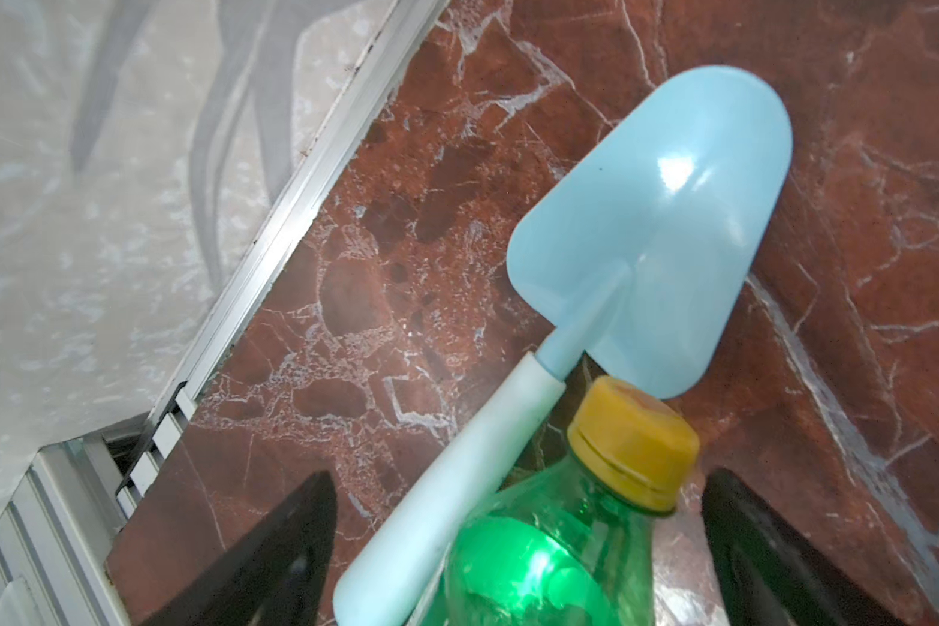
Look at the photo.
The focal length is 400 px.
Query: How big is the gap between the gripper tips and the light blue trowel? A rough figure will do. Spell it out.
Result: seventy-seven millimetres
